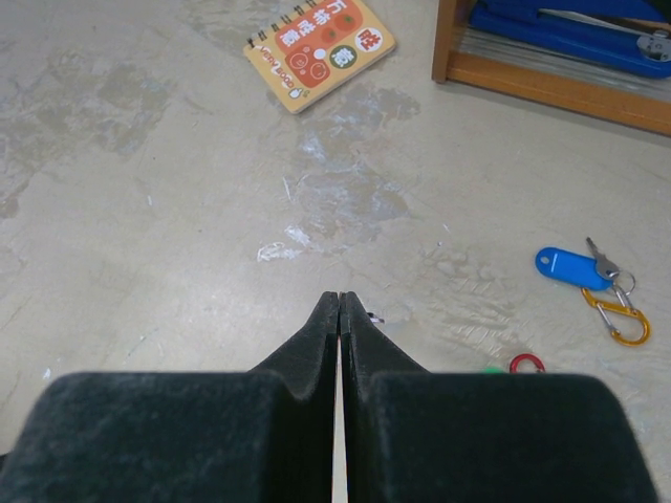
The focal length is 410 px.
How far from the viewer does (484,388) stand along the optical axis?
33 mm

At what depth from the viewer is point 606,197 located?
285 mm

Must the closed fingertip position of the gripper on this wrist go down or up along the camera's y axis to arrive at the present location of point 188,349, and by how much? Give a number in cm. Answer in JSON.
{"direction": "down", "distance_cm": 5.1}

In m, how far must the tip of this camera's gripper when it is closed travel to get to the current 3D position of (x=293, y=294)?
0.15

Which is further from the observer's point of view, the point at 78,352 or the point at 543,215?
the point at 78,352

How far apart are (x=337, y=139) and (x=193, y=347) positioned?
7.49 inches

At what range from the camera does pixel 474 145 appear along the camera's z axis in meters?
0.31

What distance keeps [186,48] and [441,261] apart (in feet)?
0.96

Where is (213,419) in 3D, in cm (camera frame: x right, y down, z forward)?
(-1.0, 1.3, 3.2)

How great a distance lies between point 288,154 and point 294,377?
10.75 inches

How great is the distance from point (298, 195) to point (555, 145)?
0.634ft

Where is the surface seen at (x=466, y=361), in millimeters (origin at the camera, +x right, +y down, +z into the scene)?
(81, 69, 271)

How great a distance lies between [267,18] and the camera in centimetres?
36.2

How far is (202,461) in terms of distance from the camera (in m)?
0.03

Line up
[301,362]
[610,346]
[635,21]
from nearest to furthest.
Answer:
[301,362], [610,346], [635,21]

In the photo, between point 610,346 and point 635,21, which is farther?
point 635,21

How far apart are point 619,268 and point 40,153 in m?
0.47

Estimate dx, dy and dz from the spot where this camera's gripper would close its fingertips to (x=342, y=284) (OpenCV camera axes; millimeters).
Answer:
(1, 4, 145)

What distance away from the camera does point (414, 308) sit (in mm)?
284

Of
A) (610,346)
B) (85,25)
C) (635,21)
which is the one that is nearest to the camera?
(610,346)

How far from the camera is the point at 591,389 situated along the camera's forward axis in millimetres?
33

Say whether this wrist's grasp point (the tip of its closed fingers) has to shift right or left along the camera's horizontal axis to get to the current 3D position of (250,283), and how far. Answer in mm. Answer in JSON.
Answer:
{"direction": "left", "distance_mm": 67}

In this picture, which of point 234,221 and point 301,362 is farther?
point 234,221

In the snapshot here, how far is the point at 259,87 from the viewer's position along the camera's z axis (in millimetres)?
345

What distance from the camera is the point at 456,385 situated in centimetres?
3.3

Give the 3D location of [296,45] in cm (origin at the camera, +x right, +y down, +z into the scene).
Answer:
(-3.8, -17.4, 33.7)

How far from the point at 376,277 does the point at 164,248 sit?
0.548 ft
